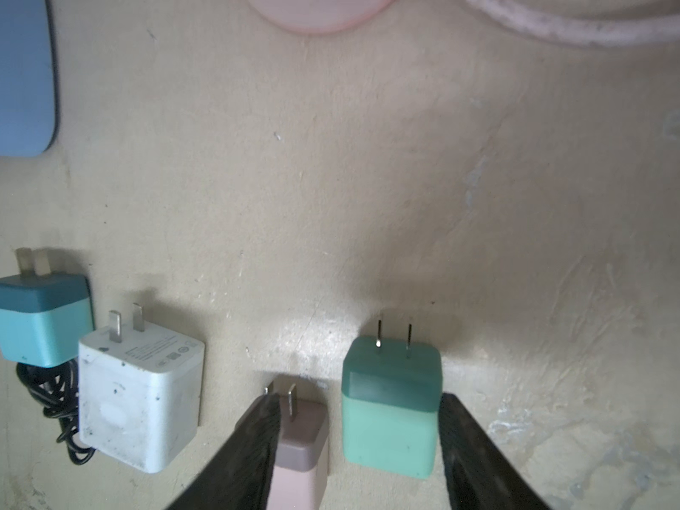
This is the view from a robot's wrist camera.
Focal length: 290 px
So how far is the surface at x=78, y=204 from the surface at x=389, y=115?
7.4 inches

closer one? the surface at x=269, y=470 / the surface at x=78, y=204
the surface at x=269, y=470

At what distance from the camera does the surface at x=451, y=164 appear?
4.7 inches

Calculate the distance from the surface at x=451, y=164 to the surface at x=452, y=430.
3.7 inches

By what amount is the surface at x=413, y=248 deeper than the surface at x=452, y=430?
2.0 inches

